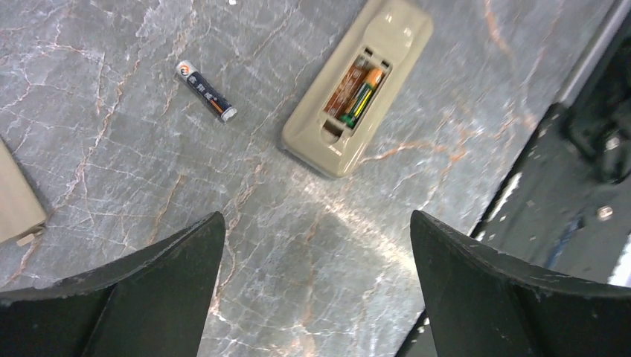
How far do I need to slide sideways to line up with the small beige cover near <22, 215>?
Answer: Roughly 146 millimeters left for the small beige cover near <22, 215>.
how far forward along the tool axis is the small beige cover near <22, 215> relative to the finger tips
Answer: 7 millimeters more.
